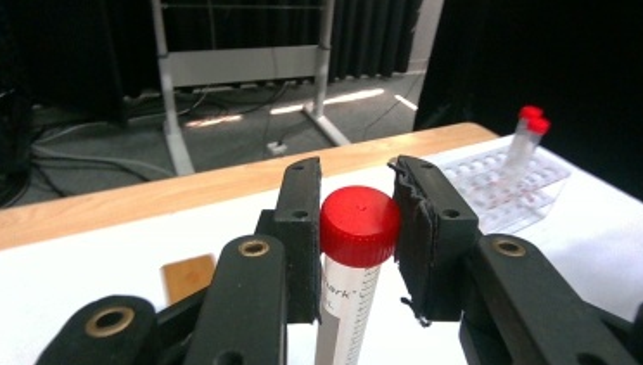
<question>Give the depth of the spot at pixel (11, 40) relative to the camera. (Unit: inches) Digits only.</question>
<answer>62.1</answer>
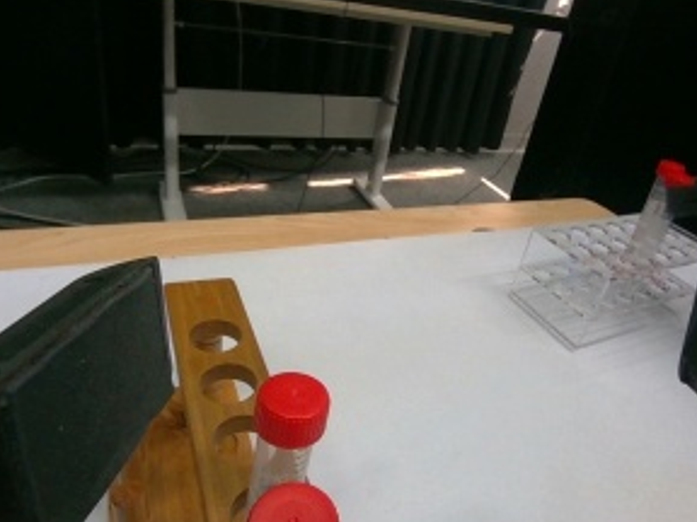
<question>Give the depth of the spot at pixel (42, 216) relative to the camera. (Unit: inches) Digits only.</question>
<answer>64.6</answer>
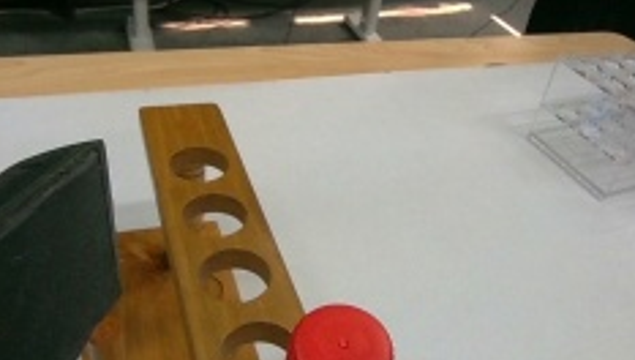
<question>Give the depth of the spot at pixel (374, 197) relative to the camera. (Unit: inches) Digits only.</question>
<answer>14.5</answer>
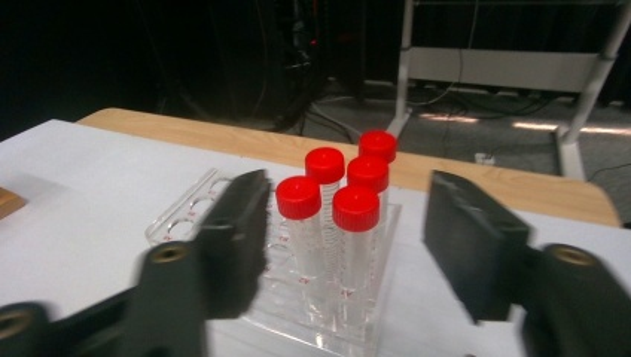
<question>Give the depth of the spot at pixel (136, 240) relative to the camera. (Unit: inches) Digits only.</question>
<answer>12.2</answer>
